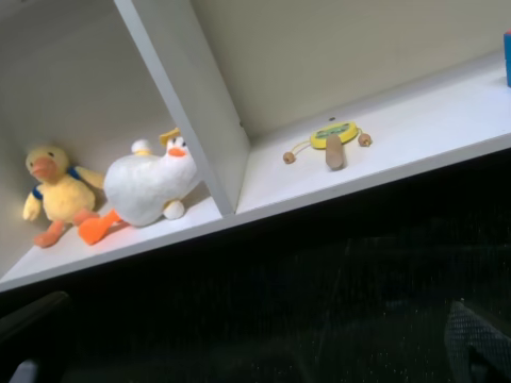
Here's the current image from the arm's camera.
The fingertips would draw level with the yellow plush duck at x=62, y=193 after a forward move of 323 millimetres.
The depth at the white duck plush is 349 millimetres.
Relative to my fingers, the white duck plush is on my left.
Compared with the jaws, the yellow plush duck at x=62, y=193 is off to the left.
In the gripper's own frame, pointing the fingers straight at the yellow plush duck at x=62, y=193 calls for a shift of 240 millimetres to the left and 140 millimetres down.
